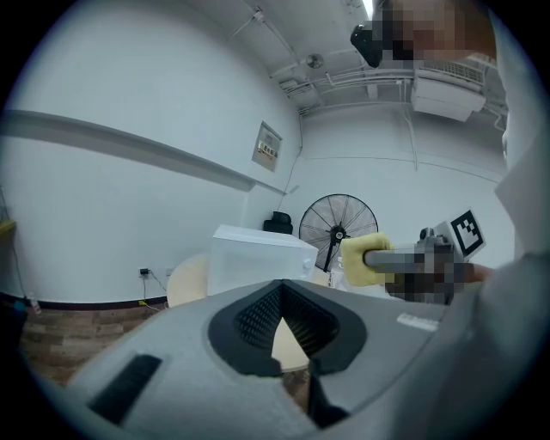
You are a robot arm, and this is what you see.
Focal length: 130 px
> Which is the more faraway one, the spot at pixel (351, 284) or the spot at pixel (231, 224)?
Farther: the spot at pixel (231, 224)
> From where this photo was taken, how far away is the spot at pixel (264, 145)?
Roughly 5.2 ft from the viewpoint.
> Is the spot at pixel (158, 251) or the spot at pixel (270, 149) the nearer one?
The spot at pixel (158, 251).
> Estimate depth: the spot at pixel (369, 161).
It's about 4.9 ft away.
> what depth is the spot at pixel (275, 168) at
It's roughly 6.0 ft from the lens.
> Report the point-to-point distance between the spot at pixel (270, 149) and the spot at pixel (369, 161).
Around 4.6 ft.
